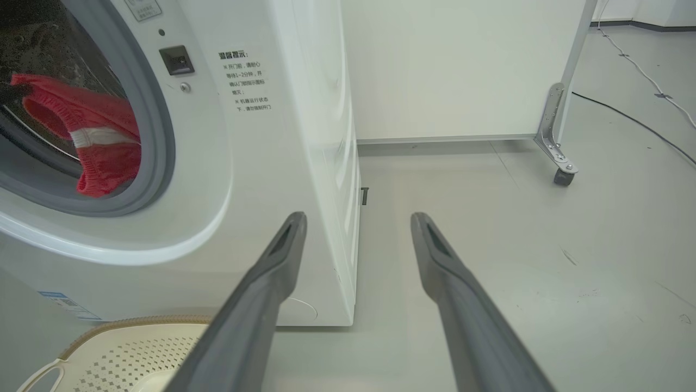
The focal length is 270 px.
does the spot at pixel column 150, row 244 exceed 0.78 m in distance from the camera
No

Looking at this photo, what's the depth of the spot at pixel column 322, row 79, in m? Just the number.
0.295

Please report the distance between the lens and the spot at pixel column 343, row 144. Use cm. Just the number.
43.4

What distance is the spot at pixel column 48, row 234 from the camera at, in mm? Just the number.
352

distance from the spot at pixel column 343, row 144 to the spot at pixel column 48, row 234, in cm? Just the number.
44.1

